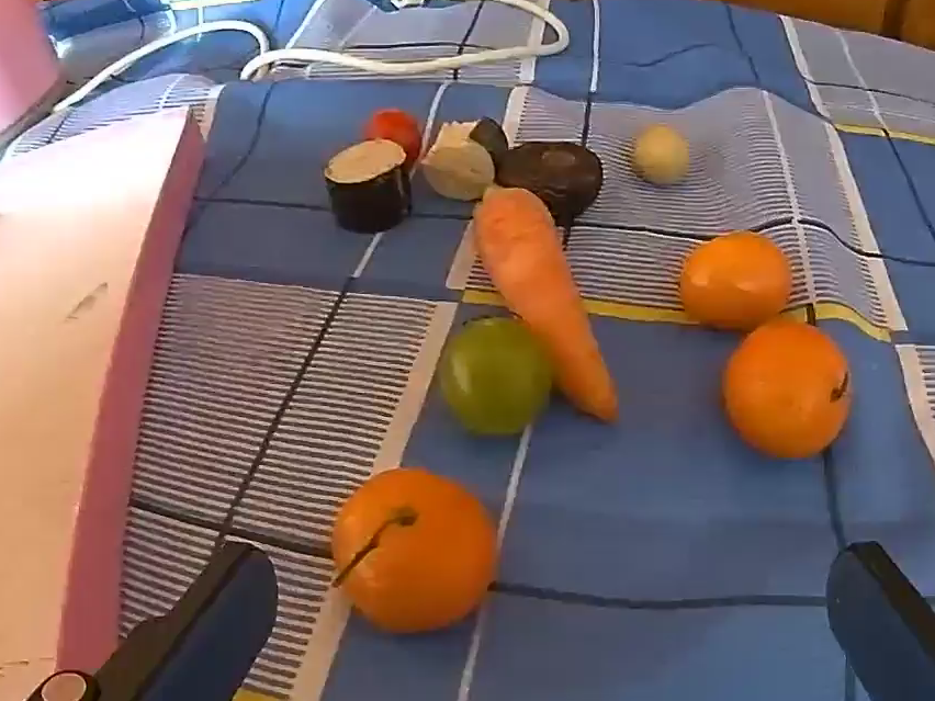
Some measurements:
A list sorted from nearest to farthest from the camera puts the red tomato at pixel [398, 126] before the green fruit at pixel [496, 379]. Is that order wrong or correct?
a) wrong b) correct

a

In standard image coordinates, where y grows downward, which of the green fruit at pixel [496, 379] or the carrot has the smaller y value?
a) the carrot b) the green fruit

a

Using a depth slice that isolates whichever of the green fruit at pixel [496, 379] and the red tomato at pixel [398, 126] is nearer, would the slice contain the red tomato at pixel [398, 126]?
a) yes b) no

b

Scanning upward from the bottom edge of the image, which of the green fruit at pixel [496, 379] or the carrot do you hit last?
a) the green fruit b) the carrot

b

